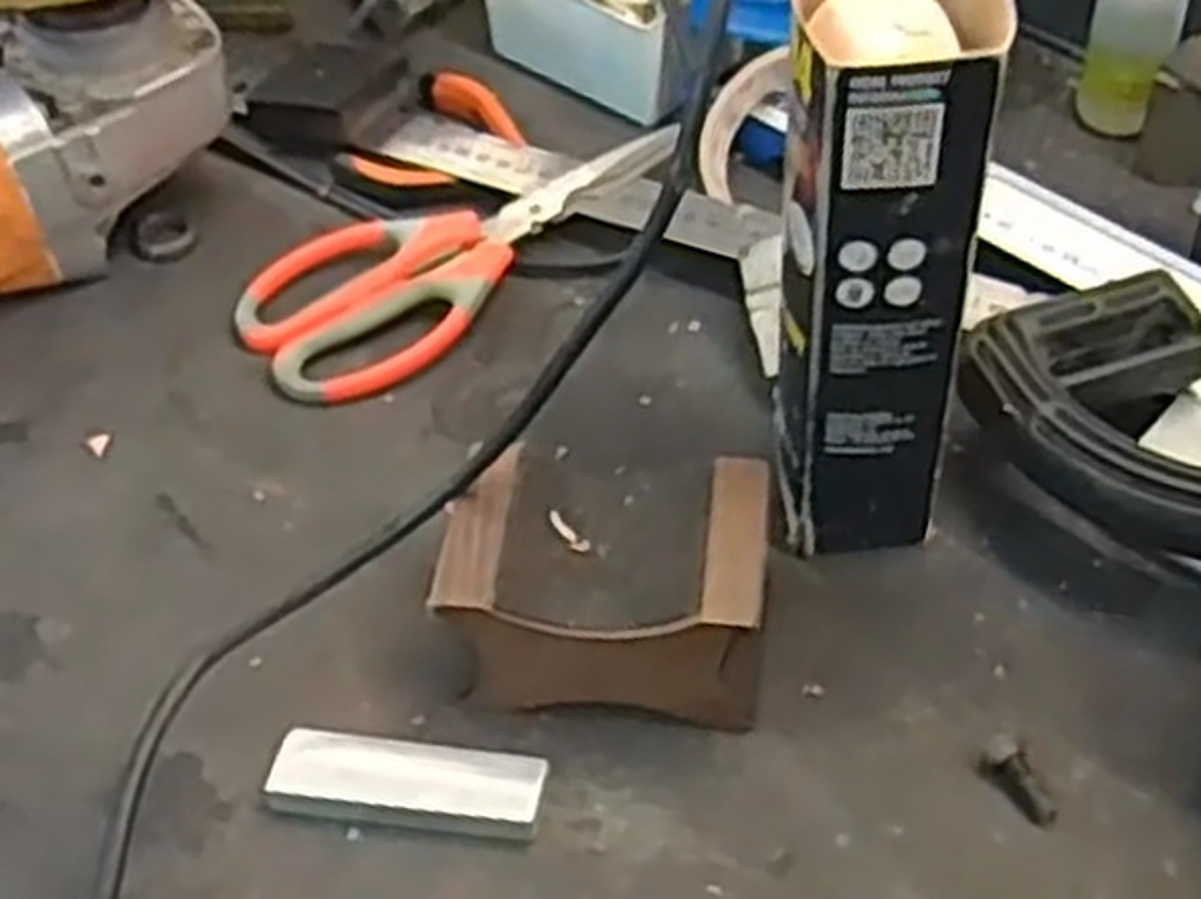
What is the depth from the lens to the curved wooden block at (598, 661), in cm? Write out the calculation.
Opposite edges: (429, 586), (767, 586)
True span across the line of sight: about 10.5 cm
Apparent span = 767 - 429 = 338 px
Focal length: about 1460 px
Depth = focal length * true span / apparent span = 1460 * 10.5 / 338 = 45.4 cm
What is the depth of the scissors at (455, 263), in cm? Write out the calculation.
Opposite edges: (234, 323), (676, 145)
True span across the line of sight: about 19.0 cm
Apparent span = sqrt((676 - 234)^2 + (323 - 145)^2) = 476 px
Depth = focal length * true span / apparent span = 1460 * 19.0 / 476 = 58.3 cm
